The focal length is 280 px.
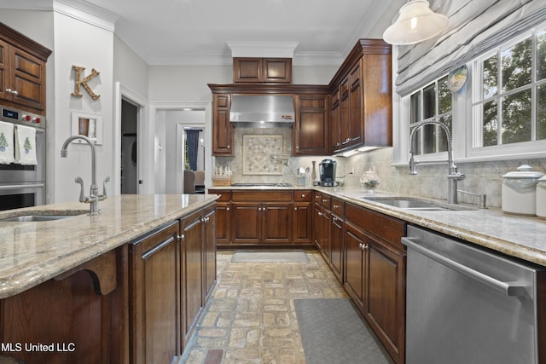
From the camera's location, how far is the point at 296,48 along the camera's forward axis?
14.0ft

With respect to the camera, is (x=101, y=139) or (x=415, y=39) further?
(x=101, y=139)

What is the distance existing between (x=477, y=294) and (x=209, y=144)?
4.08 meters

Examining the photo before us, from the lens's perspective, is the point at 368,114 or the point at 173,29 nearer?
the point at 368,114

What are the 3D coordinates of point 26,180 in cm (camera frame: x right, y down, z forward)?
(-249, -2, 281)

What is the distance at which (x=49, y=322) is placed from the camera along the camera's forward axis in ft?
3.07

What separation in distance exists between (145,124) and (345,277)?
3843 millimetres

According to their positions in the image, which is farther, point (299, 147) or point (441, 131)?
point (299, 147)

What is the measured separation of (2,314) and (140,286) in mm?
397

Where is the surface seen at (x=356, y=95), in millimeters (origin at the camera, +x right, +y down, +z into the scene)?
(885, -926, 2959)

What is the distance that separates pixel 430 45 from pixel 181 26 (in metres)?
3.07

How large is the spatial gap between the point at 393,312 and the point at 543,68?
1427mm

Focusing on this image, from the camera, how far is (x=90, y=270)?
0.78 metres

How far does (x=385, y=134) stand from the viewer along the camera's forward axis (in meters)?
2.75

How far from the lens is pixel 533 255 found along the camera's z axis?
27.0 inches

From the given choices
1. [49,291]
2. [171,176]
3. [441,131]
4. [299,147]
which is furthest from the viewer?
[171,176]

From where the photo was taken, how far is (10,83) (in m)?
2.69

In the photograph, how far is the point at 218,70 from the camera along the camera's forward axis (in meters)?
4.54

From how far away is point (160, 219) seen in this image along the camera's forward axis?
1.18 metres

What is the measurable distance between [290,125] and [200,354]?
3.32 meters

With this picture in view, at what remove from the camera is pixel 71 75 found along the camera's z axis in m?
3.20

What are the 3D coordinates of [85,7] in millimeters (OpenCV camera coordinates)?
(-2179, -2035, 3236)

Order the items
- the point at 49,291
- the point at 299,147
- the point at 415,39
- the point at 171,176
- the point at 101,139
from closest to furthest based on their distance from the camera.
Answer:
the point at 49,291 → the point at 415,39 → the point at 101,139 → the point at 299,147 → the point at 171,176
